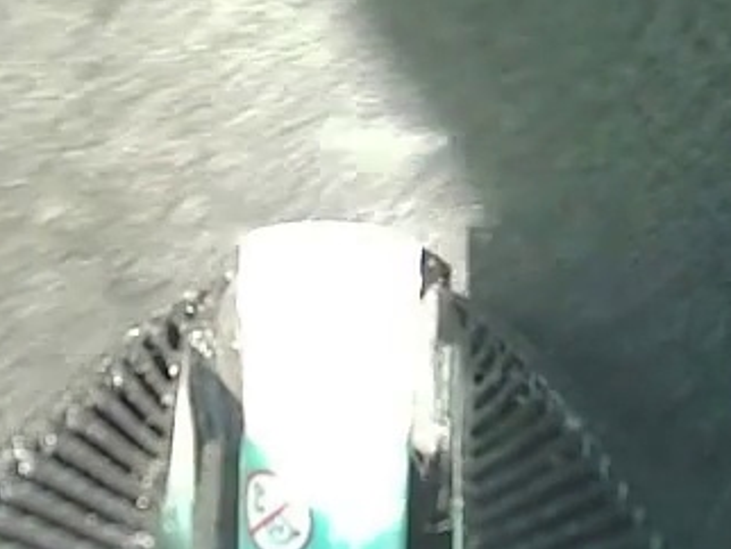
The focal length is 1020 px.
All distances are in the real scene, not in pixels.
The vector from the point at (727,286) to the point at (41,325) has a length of 3.8 in.
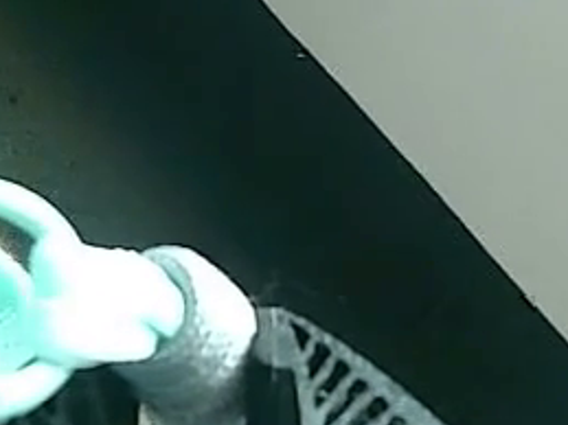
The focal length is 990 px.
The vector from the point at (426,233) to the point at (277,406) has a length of 12.3 in.
